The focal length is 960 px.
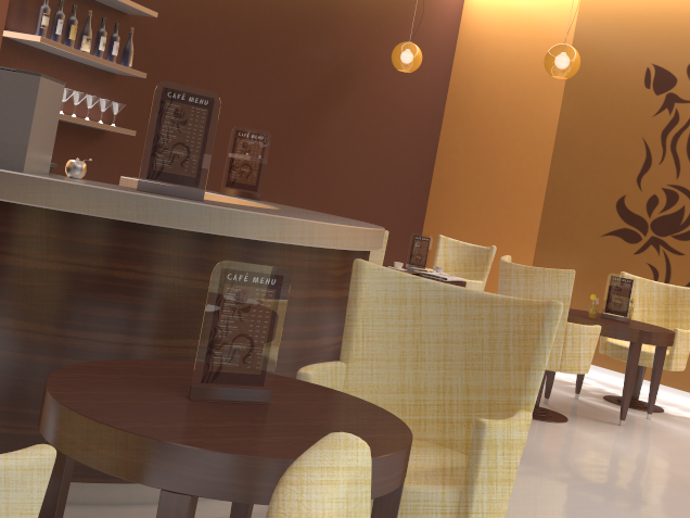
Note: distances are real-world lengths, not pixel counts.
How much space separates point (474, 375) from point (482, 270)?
234 inches

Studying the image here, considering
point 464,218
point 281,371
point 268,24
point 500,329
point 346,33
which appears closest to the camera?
point 500,329

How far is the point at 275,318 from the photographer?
7.85 feet

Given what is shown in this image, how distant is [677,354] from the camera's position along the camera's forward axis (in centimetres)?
733

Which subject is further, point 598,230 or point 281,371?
point 598,230

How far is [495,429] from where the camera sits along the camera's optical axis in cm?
267

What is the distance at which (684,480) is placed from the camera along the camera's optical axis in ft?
17.6

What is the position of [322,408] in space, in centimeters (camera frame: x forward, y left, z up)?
(245, 5, -38)

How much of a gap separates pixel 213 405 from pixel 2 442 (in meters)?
1.35

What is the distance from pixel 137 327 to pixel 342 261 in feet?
3.28

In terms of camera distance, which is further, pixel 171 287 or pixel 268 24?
pixel 268 24

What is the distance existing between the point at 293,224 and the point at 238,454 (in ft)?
5.91

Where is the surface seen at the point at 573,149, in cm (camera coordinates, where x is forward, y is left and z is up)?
(918, -221, 106)

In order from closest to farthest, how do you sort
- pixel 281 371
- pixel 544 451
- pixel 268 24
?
pixel 281 371 → pixel 544 451 → pixel 268 24

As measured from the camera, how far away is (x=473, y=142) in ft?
33.1

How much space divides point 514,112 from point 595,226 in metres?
1.56

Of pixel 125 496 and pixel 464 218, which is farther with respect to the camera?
pixel 464 218

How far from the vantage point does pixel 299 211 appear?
16.2 feet

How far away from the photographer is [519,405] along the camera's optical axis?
294 centimetres

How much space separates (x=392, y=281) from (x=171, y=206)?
80 centimetres

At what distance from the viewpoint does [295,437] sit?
7.00ft

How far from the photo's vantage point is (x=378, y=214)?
9999 millimetres

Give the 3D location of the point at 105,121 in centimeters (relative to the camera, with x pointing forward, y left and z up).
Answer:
(703, 173, 100)
